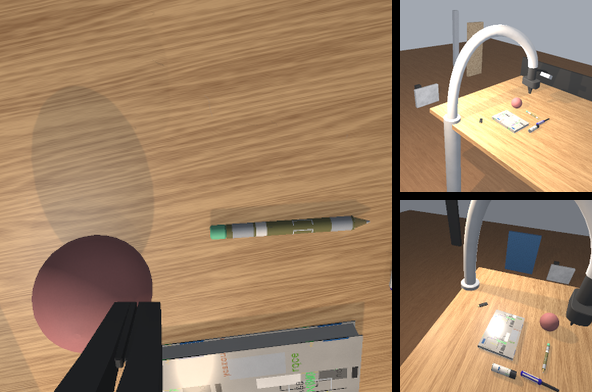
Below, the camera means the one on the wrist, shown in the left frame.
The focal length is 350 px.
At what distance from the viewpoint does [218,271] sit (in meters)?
0.244

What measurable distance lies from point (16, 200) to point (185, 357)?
0.161 m

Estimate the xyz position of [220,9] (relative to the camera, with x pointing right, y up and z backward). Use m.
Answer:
(0.012, 0.094, -0.174)

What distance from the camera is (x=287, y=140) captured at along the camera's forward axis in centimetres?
20.2

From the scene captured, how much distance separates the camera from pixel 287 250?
23.5cm

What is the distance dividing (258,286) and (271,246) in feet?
0.114

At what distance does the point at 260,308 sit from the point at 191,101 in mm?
160

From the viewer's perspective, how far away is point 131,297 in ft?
0.615

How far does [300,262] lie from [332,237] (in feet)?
0.092

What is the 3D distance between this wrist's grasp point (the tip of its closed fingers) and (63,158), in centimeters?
12.1

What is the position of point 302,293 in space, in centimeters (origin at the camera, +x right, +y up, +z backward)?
(7.9, -7.2, -25.1)

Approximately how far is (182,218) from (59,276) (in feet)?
0.260

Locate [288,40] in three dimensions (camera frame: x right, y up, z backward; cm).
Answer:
(4.9, 8.2, -17.9)

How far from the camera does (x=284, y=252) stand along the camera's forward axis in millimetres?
236

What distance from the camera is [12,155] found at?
0.209m

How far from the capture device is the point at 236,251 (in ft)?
0.775

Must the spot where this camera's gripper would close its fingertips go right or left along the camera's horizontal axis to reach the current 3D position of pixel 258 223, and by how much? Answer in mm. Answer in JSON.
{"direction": "right", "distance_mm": 60}

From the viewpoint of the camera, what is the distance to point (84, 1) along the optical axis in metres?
0.174

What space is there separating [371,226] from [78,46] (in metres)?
0.209

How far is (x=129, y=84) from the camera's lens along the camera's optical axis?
190 millimetres
